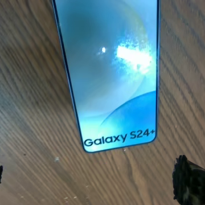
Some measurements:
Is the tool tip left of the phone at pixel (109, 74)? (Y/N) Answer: Y
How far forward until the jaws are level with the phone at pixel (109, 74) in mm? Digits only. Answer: 75
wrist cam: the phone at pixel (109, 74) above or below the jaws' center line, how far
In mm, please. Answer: 26 up
